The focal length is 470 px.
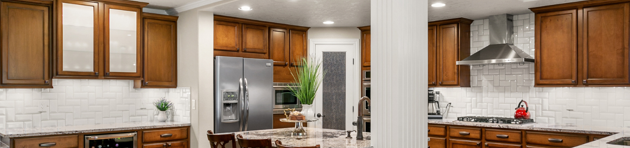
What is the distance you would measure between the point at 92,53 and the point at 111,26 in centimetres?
35

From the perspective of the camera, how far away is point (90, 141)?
458cm

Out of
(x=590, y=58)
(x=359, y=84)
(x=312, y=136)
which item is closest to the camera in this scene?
(x=312, y=136)

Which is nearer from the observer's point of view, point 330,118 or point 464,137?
point 464,137

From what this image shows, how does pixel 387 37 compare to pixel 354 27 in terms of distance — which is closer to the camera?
pixel 387 37

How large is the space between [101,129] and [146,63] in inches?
39.0

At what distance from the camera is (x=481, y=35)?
5.61 meters

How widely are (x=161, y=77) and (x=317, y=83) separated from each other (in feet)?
6.41

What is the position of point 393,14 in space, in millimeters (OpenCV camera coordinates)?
(479, -360, 2854)

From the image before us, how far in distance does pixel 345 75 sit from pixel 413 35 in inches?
147

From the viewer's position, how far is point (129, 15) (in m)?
5.10

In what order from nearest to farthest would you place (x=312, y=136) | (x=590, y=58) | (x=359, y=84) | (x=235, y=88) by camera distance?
(x=312, y=136) → (x=590, y=58) → (x=235, y=88) → (x=359, y=84)

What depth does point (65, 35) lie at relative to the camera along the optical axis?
4.68 m

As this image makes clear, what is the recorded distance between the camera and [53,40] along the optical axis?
4.63 meters

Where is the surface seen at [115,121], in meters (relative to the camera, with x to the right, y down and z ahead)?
(-2.22, 0.53, 5.39)

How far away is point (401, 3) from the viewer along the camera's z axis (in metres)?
2.85

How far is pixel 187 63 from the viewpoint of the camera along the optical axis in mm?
5460

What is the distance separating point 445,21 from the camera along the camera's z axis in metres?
5.62

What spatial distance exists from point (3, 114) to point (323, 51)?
375 centimetres

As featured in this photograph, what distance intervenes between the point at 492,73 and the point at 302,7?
2.38m

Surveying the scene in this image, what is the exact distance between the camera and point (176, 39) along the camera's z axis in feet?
18.3

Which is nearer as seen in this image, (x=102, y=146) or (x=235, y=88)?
(x=102, y=146)

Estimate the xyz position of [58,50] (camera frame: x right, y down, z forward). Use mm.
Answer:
(-2444, -219, 4642)
